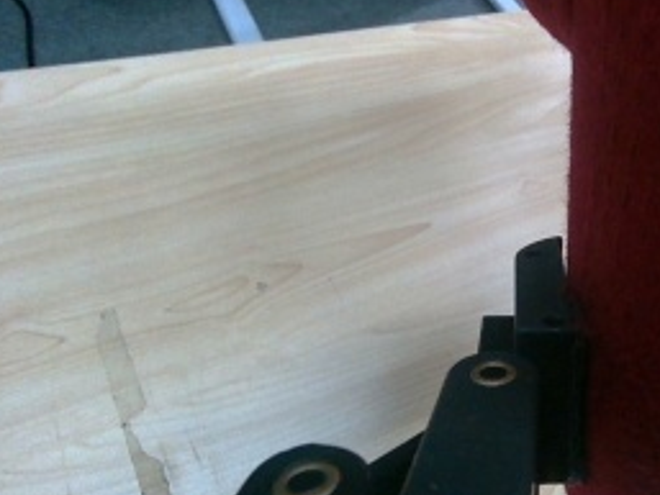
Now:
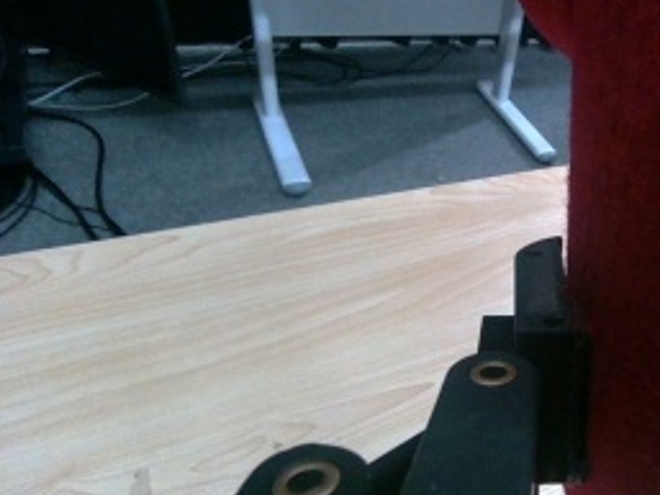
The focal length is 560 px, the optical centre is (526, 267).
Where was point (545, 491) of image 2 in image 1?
hidden
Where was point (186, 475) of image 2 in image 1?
[160, 316]
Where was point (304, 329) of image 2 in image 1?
[281, 168]
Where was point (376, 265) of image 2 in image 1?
[357, 103]
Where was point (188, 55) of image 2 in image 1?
out of view
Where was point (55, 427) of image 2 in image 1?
out of view
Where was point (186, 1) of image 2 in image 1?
out of view
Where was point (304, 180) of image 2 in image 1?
hidden
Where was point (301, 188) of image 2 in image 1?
hidden
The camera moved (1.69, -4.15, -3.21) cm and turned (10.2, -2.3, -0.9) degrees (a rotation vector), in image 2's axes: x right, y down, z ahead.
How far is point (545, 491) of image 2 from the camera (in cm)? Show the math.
Match in image 1: hidden, so can't triangulate
Depth by eye ≈ 31.0 cm
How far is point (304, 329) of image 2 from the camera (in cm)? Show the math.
Match in image 1: (281, 168)
Lens distortion: small
With the camera's turn undone = (281, 168) rotated by (-10.2, 2.3, 0.9) degrees = (312, 266)
Disparity in y = 266 − 329 = -63 px
Pixels from centre = 266 − 267 = -1 px
Depth = (focal length × move down − pixels from centre × move ahead) ÷ disparity = (560 × (-4.15) − (-1) × (-3.21)) ÷ (-63) = (-2324 − 3.21) ÷ (-63) = -2327.21 ÷ (-63) = 36.9 cm
